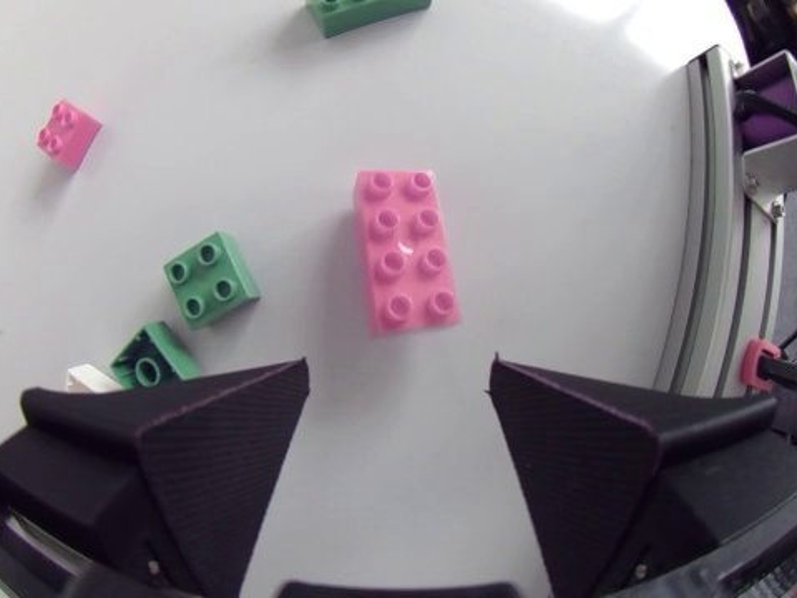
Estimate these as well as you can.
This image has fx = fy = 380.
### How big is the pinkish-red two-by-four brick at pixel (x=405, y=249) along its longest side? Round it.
6cm.

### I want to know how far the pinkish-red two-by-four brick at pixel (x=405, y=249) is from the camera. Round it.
15cm.

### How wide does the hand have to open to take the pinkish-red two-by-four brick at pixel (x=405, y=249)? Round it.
3cm.

